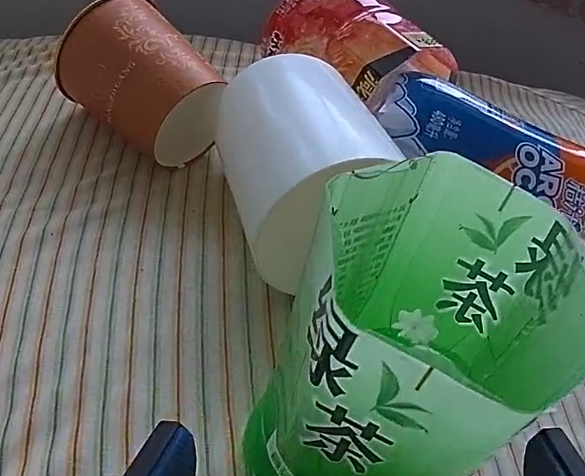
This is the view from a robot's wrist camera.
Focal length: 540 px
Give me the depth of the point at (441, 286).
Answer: 0.122 m
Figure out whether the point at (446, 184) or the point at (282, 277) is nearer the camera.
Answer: the point at (446, 184)
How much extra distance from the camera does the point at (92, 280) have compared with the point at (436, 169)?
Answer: 0.100 m
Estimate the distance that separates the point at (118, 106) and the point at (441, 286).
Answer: 0.187 m
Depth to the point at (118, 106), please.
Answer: 0.247 m
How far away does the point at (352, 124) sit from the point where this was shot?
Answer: 0.203 m
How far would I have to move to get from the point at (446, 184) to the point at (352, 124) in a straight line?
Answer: 0.094 m
